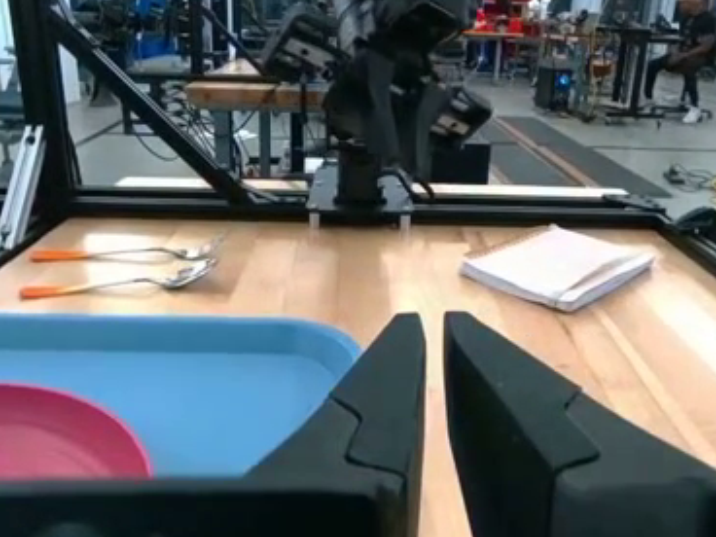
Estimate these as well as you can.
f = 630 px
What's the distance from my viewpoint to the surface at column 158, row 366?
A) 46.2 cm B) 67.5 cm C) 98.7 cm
A) 46.2 cm
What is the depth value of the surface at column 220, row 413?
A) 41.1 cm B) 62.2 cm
A) 41.1 cm
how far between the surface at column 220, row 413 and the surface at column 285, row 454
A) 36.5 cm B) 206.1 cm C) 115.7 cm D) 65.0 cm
A) 36.5 cm
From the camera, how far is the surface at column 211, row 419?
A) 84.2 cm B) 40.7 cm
B) 40.7 cm
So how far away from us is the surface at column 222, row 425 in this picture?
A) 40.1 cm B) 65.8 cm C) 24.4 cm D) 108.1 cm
A) 40.1 cm
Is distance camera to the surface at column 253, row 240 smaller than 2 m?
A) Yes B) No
A) Yes
